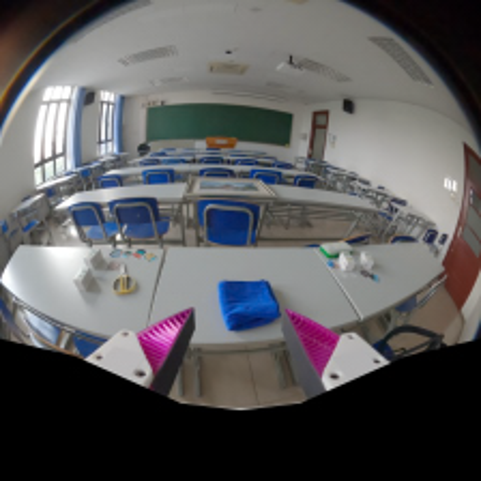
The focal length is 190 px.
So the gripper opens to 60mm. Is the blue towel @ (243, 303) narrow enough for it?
No
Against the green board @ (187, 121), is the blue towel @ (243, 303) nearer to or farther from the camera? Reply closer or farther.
closer
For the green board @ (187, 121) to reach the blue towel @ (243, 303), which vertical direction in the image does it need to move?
down
